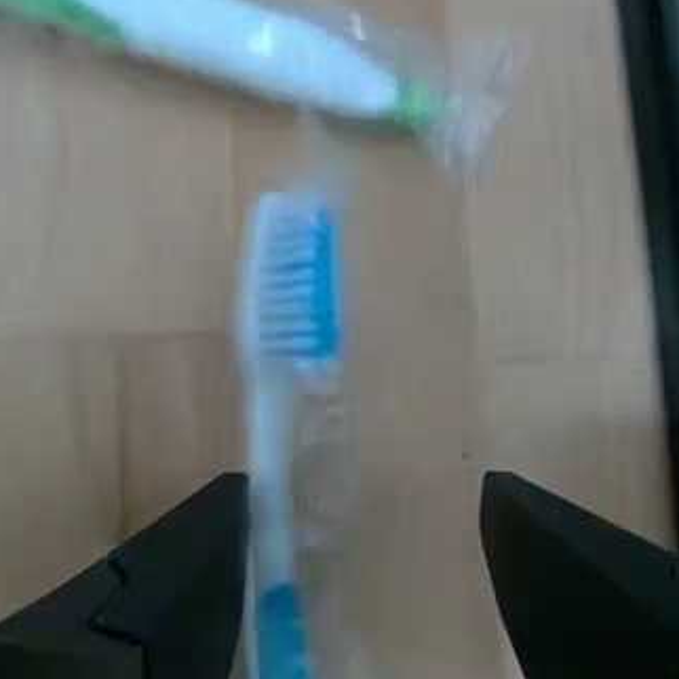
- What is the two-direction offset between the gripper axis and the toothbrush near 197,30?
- left by 1.1 in; up by 2.8 in
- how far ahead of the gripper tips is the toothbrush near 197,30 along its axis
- 1.3 in
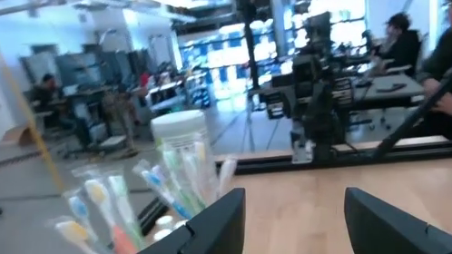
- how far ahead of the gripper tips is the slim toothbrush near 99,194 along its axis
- 8.7 in
